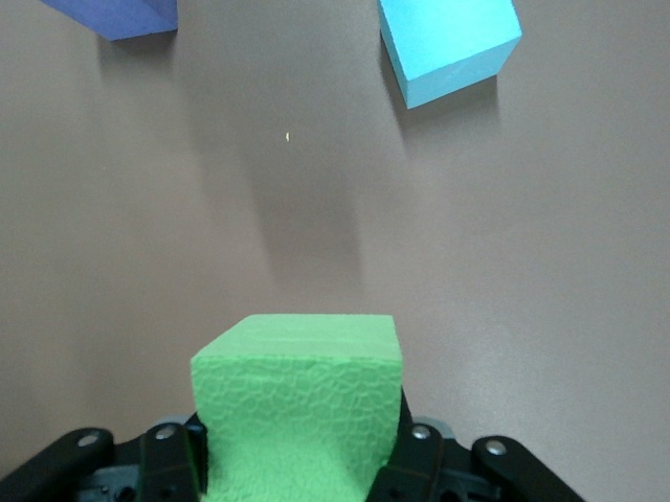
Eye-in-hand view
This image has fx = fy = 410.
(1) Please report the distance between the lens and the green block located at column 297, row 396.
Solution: 0.117 m
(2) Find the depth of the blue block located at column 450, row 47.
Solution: 0.209 m
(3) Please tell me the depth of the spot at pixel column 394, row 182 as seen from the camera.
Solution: 0.279 m
